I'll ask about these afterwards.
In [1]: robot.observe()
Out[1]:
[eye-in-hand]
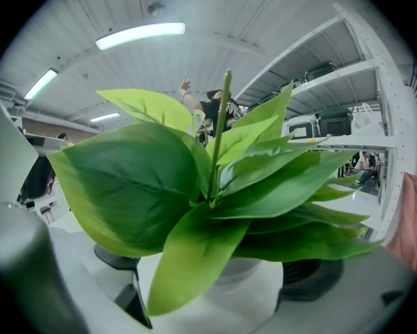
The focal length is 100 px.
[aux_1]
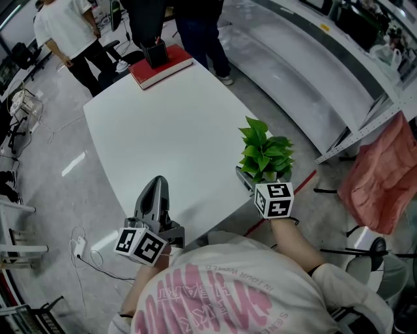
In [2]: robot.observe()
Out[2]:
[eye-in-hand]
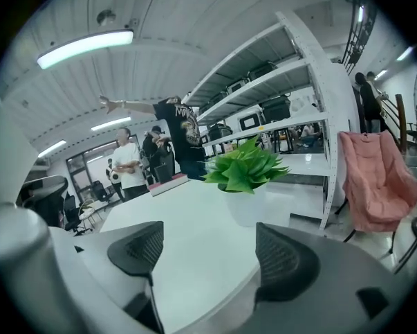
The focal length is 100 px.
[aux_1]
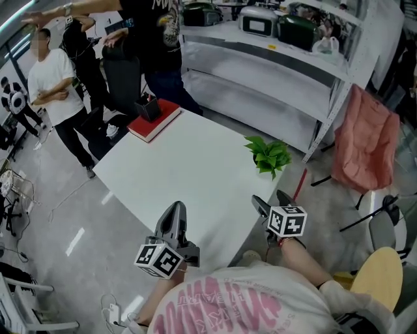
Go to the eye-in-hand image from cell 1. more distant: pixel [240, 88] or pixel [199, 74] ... Pixel [240, 88].
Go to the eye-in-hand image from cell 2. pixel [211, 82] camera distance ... 1.40 m.
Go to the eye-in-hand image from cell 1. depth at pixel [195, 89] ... 2.97 m.
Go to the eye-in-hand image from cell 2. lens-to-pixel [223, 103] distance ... 1.22 m.
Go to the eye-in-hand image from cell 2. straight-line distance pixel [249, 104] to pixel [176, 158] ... 1.40 m.
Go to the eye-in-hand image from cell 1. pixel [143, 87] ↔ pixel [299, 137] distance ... 3.83 m.
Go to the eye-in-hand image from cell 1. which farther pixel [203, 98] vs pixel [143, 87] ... Pixel [203, 98].
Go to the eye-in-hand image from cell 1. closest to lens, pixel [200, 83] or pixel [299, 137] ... Pixel [299, 137].
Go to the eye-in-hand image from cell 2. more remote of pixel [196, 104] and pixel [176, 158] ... Pixel [196, 104].
